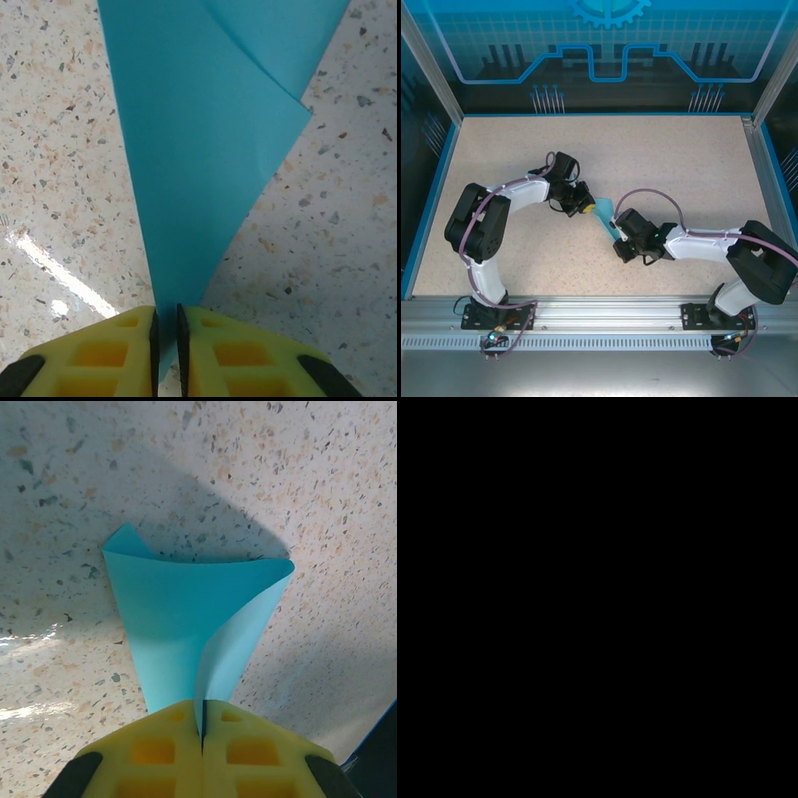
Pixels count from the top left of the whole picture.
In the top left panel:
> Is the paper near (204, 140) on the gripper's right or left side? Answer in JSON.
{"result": "right"}
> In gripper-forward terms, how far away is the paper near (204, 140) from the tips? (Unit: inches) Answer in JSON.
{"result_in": 1.4}
